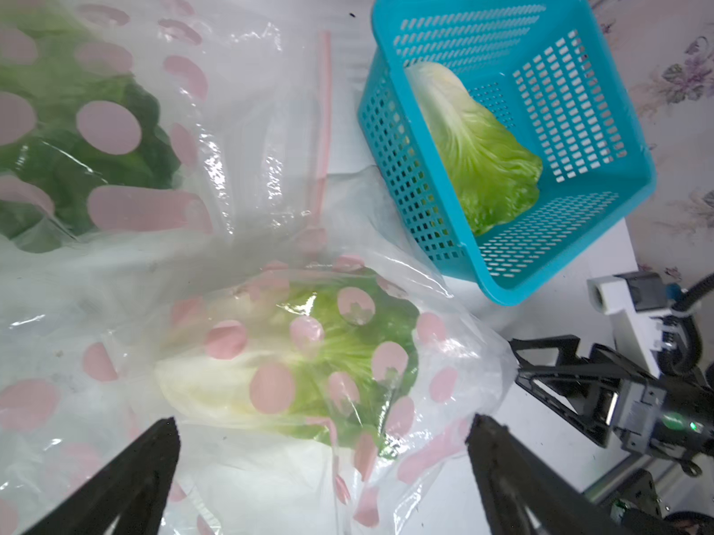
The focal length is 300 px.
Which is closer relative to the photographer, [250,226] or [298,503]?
[298,503]

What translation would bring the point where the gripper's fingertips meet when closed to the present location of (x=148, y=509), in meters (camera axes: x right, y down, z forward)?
(-0.047, 0.013, -0.019)

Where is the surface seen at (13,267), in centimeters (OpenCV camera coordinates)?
(-24.2, 0.0, 18.6)

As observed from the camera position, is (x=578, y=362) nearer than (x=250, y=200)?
No

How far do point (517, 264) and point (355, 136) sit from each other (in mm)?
208

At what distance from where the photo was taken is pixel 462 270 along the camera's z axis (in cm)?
28.0

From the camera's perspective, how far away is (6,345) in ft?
0.591

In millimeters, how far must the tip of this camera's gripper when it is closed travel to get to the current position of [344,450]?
103

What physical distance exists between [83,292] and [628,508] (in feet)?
2.185

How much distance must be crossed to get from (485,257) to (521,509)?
11.18 inches

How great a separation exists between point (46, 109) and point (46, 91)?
12mm

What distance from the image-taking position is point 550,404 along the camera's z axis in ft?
1.077

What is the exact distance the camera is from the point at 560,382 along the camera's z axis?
34.2cm

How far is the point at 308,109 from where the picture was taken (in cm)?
31.1

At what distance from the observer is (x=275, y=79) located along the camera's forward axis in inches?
11.78

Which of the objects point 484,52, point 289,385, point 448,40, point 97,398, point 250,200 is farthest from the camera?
point 484,52

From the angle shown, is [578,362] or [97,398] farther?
[578,362]

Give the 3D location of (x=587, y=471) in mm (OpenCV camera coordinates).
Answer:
(311, 260, 449)

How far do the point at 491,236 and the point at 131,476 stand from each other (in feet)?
1.345

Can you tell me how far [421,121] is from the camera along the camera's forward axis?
24.0 cm

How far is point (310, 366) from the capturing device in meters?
0.179

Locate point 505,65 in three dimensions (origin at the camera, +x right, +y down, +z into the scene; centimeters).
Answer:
(21.4, -27.7, 46.1)

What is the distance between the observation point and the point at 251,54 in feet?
0.952

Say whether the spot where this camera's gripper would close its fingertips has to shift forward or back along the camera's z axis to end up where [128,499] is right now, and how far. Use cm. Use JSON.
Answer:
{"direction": "back", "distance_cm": 2.8}

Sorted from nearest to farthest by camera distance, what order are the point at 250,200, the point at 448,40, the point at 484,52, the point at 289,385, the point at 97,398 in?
the point at 289,385 → the point at 97,398 → the point at 250,200 → the point at 448,40 → the point at 484,52

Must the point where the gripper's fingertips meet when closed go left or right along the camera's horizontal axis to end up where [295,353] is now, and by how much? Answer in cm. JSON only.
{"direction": "left", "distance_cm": 2.7}

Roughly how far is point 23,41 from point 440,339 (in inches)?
11.44
